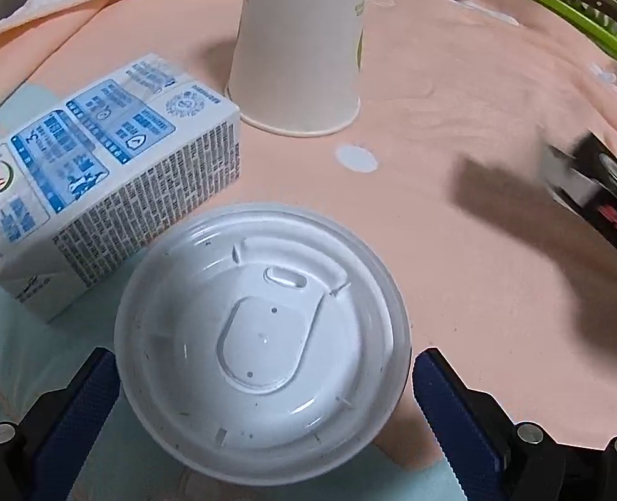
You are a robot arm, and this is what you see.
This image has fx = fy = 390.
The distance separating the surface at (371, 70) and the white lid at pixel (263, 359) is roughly 0.198 metres.
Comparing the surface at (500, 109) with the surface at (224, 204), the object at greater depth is the surface at (500, 109).
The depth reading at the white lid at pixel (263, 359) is 0.126 metres.
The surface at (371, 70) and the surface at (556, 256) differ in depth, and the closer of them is the surface at (556, 256).
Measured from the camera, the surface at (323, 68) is 0.164 metres away.
